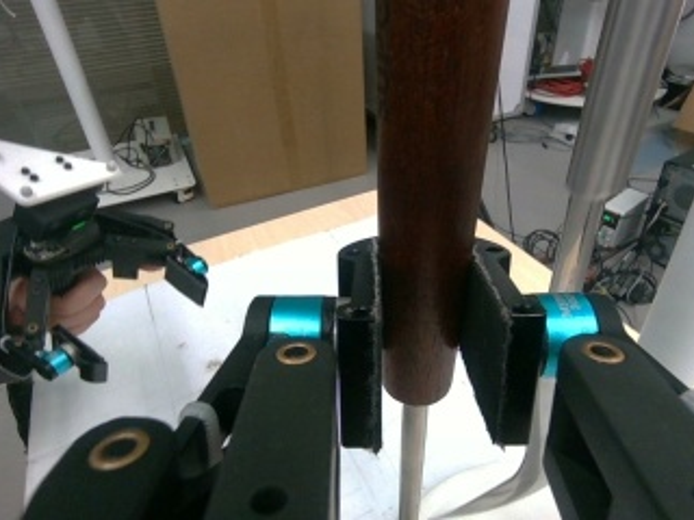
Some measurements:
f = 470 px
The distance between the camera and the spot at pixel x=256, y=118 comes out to 1.92 metres.
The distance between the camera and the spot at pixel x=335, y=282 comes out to 0.59 metres.
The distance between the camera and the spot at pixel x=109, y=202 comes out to 1.99 metres.
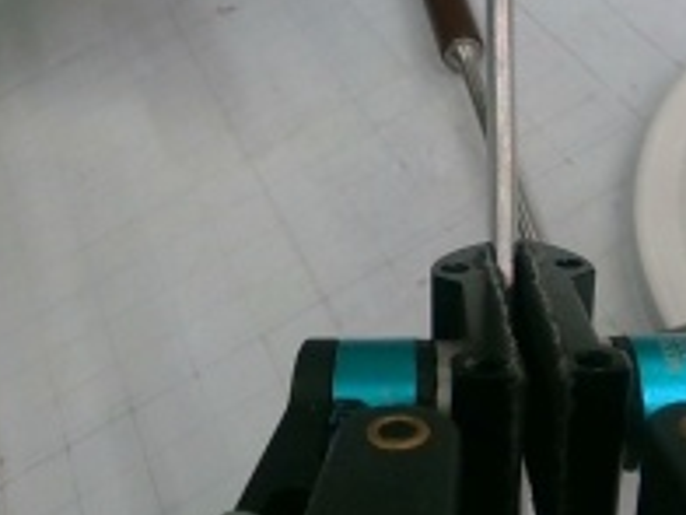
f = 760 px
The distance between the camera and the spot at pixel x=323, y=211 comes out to 0.28 metres.
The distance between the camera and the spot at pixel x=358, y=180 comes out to 0.28 metres.
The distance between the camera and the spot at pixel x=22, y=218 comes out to 0.33 metres.
